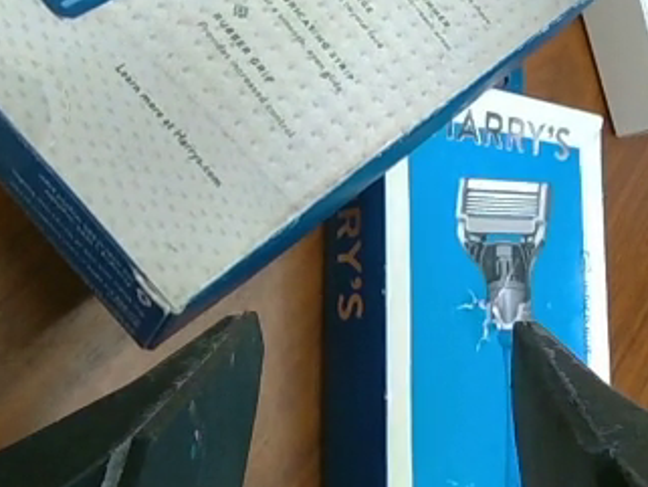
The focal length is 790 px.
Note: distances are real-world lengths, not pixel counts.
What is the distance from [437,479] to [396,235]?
0.257 ft

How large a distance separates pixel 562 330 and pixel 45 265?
18.0cm

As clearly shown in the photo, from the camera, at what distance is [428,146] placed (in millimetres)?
257

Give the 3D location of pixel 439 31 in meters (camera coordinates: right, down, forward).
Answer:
(0.033, -0.060, 0.219)

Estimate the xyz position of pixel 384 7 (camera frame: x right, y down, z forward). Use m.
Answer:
(0.017, -0.065, 0.213)

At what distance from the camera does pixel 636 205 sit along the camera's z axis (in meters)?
0.379

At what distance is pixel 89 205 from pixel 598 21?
276 millimetres

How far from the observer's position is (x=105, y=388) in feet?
0.747

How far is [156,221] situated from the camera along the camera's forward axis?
170 millimetres

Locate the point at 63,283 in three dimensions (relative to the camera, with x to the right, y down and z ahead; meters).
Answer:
(-0.069, 0.011, 0.224)

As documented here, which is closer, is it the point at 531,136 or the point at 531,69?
the point at 531,136

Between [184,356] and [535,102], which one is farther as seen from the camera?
[535,102]

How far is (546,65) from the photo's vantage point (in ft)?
1.138

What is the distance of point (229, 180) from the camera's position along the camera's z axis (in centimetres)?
17.8

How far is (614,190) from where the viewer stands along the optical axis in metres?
0.369

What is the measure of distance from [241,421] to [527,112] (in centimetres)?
19.3

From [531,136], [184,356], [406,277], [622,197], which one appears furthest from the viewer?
[622,197]

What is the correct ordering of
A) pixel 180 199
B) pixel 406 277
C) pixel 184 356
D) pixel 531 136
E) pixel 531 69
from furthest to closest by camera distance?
1. pixel 531 69
2. pixel 531 136
3. pixel 406 277
4. pixel 180 199
5. pixel 184 356

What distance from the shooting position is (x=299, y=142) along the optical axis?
18.9 centimetres

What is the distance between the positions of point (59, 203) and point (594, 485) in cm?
12.9

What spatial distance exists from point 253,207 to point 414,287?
0.087 metres

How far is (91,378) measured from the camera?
0.741ft

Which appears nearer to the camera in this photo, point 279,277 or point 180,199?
point 180,199
